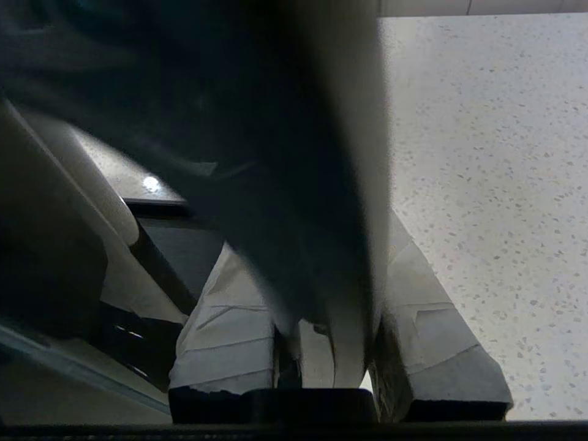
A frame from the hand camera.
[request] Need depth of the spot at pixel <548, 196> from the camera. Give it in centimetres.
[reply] ~29.0 cm
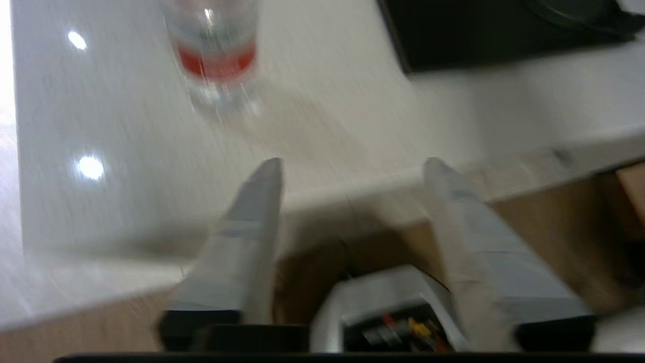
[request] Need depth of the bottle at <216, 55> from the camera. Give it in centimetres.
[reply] ~23.7 cm
